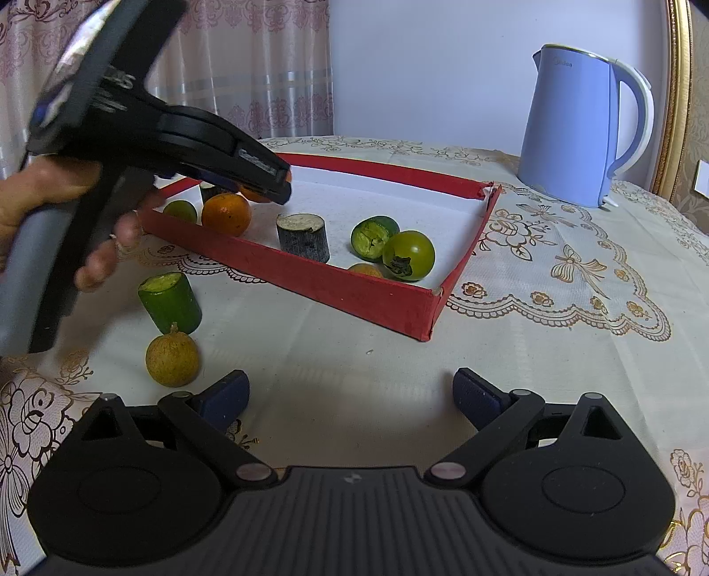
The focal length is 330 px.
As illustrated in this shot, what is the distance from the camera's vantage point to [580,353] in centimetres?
16.8

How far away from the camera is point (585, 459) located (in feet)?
0.166

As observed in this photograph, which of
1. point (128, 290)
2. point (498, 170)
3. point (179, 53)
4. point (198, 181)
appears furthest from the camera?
point (179, 53)

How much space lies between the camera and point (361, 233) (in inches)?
9.27

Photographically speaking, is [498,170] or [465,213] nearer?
[465,213]

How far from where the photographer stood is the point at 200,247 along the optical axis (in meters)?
0.246

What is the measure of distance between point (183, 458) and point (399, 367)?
126 mm

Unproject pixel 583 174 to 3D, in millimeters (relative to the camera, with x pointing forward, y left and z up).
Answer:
(354, -319, 167)

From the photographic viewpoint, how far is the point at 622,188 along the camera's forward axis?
0.489 m

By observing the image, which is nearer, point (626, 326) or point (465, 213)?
point (626, 326)

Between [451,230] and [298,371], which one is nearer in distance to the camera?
[298,371]

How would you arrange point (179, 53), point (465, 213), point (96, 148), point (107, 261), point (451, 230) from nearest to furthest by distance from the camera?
point (96, 148) → point (107, 261) → point (451, 230) → point (465, 213) → point (179, 53)

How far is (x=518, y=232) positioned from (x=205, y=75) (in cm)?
102.4

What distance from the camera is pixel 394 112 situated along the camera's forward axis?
108.5cm

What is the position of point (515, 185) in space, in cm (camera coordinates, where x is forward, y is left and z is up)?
(40.6, -22.8, 15.4)

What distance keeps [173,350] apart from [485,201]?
0.935 feet

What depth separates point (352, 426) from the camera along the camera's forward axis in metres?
0.140

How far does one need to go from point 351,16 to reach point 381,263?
1.252 meters

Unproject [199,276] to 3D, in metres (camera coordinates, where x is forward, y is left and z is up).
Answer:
(0.234, 0.115, 0.015)

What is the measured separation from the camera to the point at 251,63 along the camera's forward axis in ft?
2.981

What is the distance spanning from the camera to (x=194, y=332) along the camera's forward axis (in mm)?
186

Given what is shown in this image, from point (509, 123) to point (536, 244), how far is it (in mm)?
849

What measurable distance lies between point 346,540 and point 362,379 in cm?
12.1
